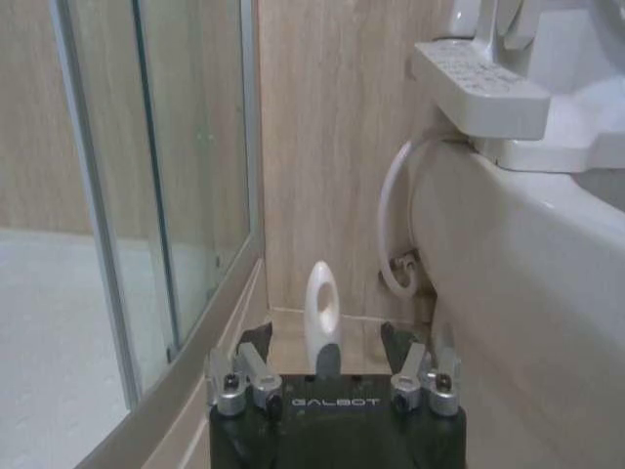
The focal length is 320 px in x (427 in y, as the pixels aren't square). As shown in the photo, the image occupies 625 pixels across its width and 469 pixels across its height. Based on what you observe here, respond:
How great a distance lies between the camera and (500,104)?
206mm

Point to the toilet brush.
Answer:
(322,311)

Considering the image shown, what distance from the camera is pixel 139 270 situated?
367mm

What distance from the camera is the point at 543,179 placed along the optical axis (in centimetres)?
28.9

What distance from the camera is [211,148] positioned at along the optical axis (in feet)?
2.16

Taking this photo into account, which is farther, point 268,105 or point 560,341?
point 268,105

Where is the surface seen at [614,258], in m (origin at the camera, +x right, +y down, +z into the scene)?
(0.199, 0.010, 0.206)

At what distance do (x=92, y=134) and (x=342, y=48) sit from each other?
19.16 inches

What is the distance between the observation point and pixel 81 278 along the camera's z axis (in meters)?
0.78

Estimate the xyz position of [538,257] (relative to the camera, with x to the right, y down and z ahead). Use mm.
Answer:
(189, 12, 261)

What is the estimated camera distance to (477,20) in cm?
48.8

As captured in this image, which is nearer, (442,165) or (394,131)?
(442,165)

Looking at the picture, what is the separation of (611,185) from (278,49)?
570mm

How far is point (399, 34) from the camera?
2.107 feet

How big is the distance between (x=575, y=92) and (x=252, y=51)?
540 mm

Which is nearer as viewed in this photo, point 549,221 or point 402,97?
point 549,221

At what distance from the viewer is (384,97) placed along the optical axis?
668 millimetres

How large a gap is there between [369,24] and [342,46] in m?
0.06
